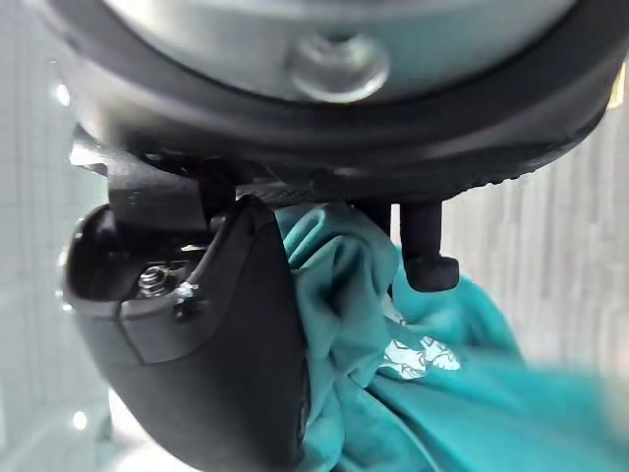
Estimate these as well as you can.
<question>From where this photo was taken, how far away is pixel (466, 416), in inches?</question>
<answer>Close to 5.2 inches.</answer>
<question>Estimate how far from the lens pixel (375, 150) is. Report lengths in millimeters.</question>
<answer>Looks like 59 millimeters.</answer>
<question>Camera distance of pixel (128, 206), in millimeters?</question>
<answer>About 60 millimeters from the camera.</answer>
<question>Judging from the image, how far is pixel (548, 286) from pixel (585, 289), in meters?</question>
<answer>~0.106 meters</answer>
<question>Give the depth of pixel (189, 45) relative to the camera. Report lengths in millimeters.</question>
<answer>Maybe 46 millimeters.</answer>
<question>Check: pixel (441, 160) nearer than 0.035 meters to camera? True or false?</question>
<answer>False.</answer>
